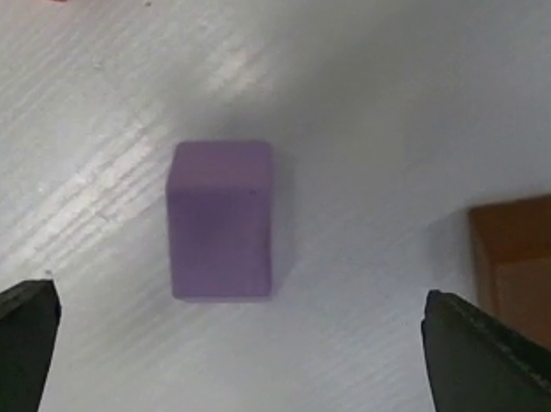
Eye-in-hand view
Input: A graduated filter darkens the photo progressively toward its top edge. Which of the purple cube located at (221, 179) or the brown cube located at (534, 249) gets darkened more?
Output: the purple cube
Input: Suppose the photo is turned upside down. Does the brown cube located at (534, 249) end up nearer the top than the purple cube located at (221, 179)?
Output: yes
Input: If the brown cube located at (534, 249) and the purple cube located at (221, 179) traded places in a tray, with the brown cube located at (534, 249) moving to where the purple cube located at (221, 179) is, which way in the image would the brown cube located at (534, 249) move, left or right?
Output: left
